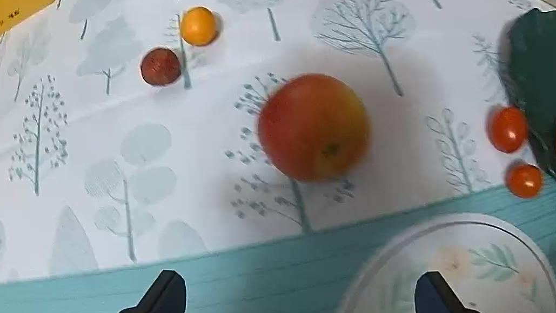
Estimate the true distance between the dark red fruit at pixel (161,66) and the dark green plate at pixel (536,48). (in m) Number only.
0.36
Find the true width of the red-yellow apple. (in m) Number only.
0.07
